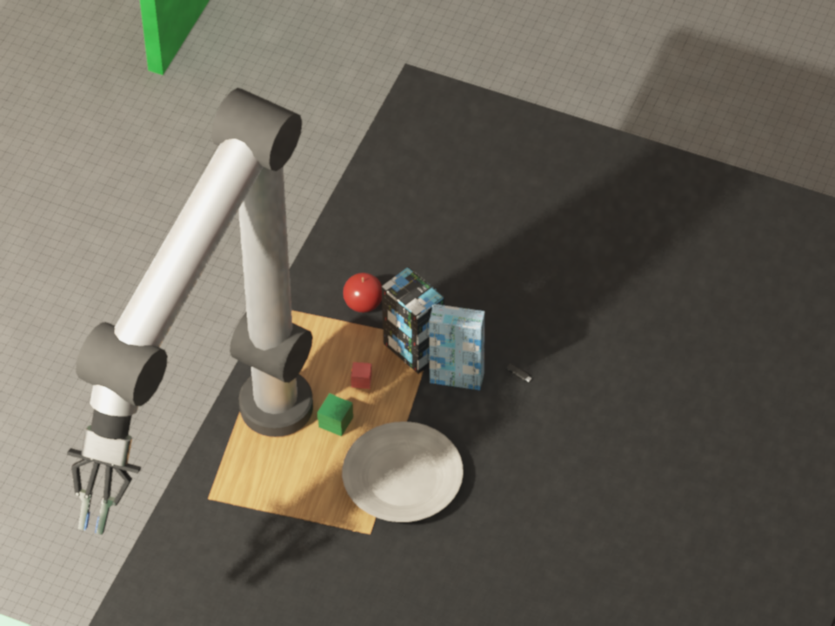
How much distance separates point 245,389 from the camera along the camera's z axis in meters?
5.386

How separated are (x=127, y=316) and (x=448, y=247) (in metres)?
0.968

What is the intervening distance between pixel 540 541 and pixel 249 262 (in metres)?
0.687

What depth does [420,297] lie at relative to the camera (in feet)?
17.505

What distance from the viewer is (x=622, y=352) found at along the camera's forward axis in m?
5.469

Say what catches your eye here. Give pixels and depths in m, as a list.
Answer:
- box [457, 347]: 5.337 m

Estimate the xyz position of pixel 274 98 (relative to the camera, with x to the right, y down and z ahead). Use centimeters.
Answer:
(-30.3, -45.4, 671.6)

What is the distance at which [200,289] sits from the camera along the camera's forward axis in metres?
6.414

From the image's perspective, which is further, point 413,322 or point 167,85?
point 167,85

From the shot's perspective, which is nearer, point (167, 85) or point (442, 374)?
point (442, 374)

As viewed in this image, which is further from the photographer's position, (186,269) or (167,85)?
(167,85)

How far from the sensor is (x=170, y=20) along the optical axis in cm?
669.3

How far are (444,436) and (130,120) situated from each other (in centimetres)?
161.5

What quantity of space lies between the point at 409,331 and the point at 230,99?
72.4 cm

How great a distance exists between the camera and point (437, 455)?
533.1cm

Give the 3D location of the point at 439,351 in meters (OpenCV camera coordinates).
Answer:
(0.037, 0.065, 5.356)

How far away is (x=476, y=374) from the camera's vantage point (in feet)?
17.680

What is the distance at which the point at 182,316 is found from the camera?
6373mm
